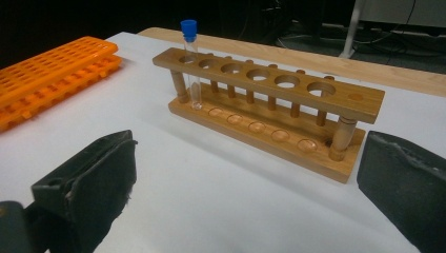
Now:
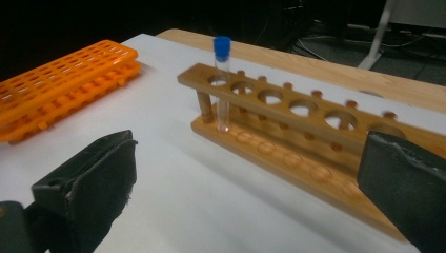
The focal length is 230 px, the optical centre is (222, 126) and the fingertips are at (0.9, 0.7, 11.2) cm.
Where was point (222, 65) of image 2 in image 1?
[190, 45]
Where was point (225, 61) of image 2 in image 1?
[193, 41]
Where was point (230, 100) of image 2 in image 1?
[198, 75]
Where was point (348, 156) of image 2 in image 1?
[305, 121]
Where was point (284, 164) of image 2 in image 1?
[250, 131]
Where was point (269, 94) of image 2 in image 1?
[232, 67]
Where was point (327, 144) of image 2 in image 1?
[287, 113]
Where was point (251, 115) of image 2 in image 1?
[223, 94]
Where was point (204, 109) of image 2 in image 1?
[179, 89]
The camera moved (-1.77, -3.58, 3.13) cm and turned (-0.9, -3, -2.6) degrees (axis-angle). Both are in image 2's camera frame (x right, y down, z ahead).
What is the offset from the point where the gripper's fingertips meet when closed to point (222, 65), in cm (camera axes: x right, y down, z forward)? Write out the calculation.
In image 1: (190, 45)
Lens distortion: small
With the camera's turn undone = (190, 45) rotated by (0.9, 3, 2.6) degrees = (206, 40)
Shift in y = 40 - 65 = -25 px
Pixels from centre = 40 - 126 = -86 px
Depth = (focal length * move down - pixels from centre * move ahead) / shift = (230 * (-3.58) - (-86) * 3.13) / (-25) = (-823.4 - (-269.18)) / (-25) = -554.22 / (-25) = 22.2 cm
Right of the camera = (x - centre x) * depth / focal length = (222 - 222) * 22.2 / 230 = 0.0 cm
Down from the camera = (y - centre y) * depth / focal length = (65 - 126) * 22.2 / 230 = -5.9 cm
From the fingertips = (right, down, depth) - fingertips = (0.0, -5.9, 22.2) - (0.9, 0.7, 11.2) = (-0.9, -6.6, 11.0) cm
Between the fingers? no
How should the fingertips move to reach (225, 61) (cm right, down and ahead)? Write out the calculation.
In image 1: (193, 41)
Lens distortion: small
With the camera's turn undone = (193, 41) rotated by (0.9, 3, 2.6) degrees = (209, 36)
Shift in y = 36 - 61 = -25 px
Pixels from centre = 36 - 126 = -90 px
Depth = (focal length * move down - pixels from centre * move ahead) / shift = (230 * (-3.58) - (-90) * 3.13) / (-25) = (-823.4 - (-281.7)) / (-25) = -541.7 / (-25) = 21.7 cm
Right of the camera = (x - centre x) * depth / focal length = (225 - 222) * 21.7 / 230 = 0.3 cm
Down from the camera = (y - centre y) * depth / focal length = (61 - 126) * 21.7 / 230 = -6.1 cm
From the fingertips = (right, down, depth) - fingertips = (0.3, -6.1, 21.7) - (0.9, 0.7, 11.2) = (-0.6, -6.8, 10.5) cm
Between the fingers? no
